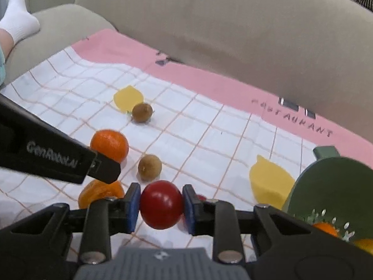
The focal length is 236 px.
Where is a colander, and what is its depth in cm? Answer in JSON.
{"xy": [353, 190], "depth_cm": 19.0}
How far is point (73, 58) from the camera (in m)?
0.475
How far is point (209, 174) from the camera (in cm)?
26.2
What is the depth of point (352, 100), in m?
0.359
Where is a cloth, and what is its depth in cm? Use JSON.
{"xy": [212, 139], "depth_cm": 30.6}
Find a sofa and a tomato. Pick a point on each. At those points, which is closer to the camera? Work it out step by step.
Sofa: at (228, 16), depth ≈ 44.2 cm
Tomato: at (161, 203), depth ≈ 13.0 cm
Depths: 13.0 < 44.2
Closer to the camera: tomato
